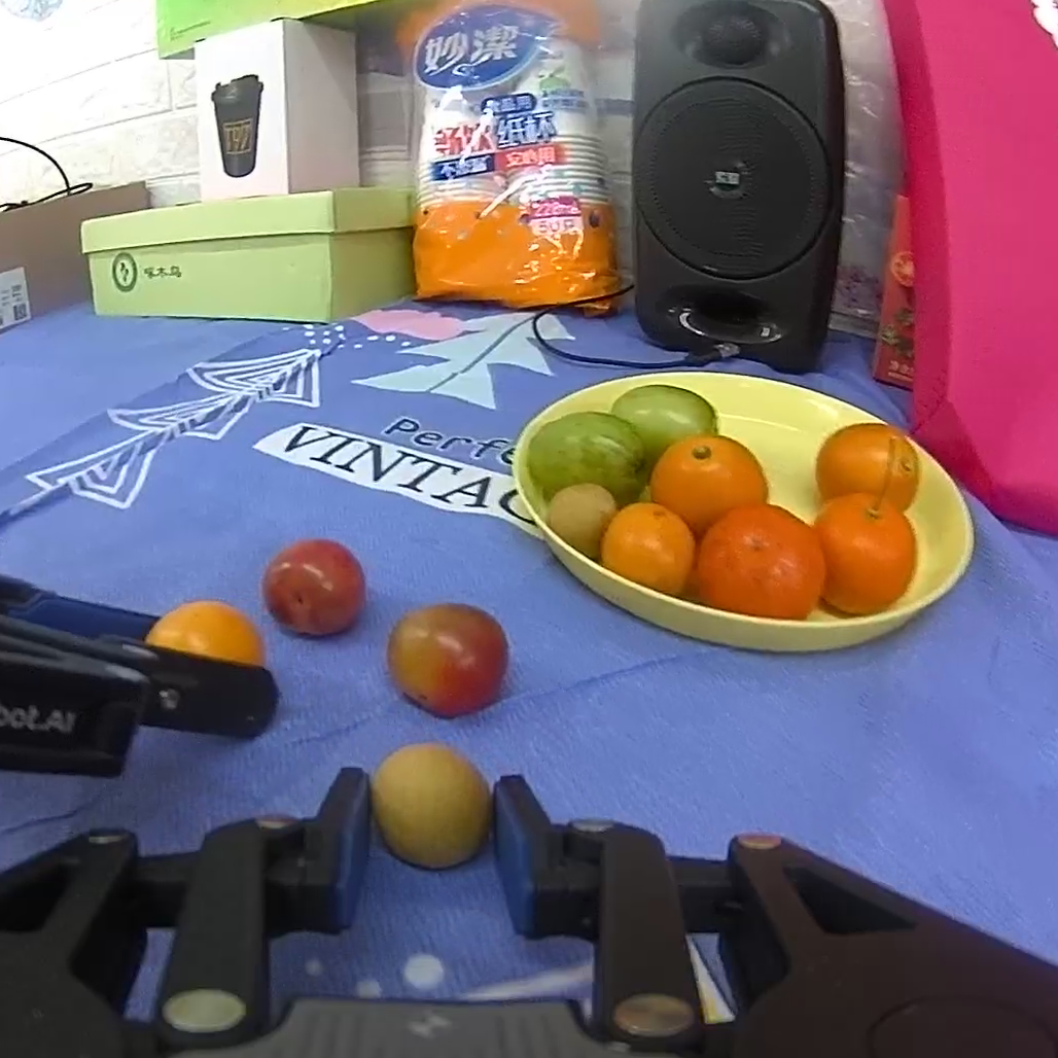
Query: With +z pointing forward from the camera, does the speaker have the greater z coordinate compared with the red fruit located at (x=313, y=583)?
Result: yes
Query: If the red fruit located at (x=313, y=583) shifted slightly right in the frame, would the horizontal distance between the red fruit located at (x=313, y=583) and the speaker shrink?
Result: yes
Query: Would `dist(the red fruit located at (x=313, y=583)) < dist(the speaker)` evaluate to true, with dist measured from the camera?
Result: yes
Query: Suppose the image is rotated so its left edge becomes the top edge. Would the speaker be below or above the red fruit located at (x=313, y=583)?
Result: below
